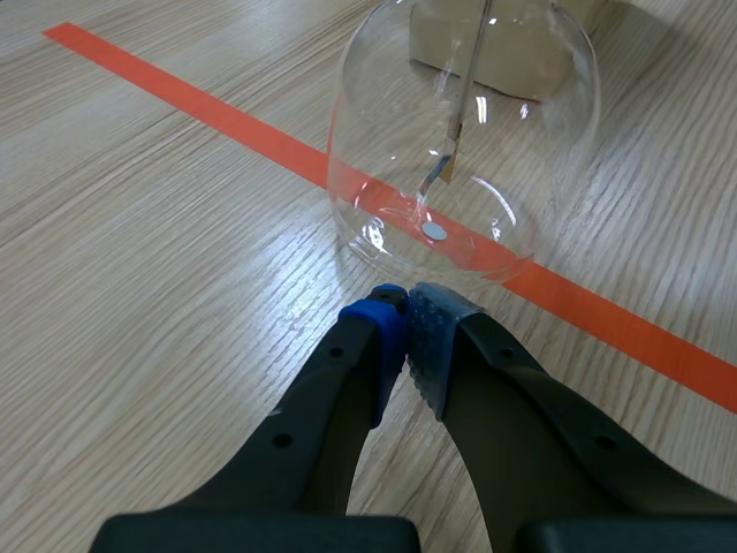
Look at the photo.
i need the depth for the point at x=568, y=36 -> 23.5 cm
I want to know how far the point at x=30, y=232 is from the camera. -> 19.7 cm
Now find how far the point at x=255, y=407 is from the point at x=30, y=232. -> 13.4 cm
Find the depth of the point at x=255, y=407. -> 15.6 cm
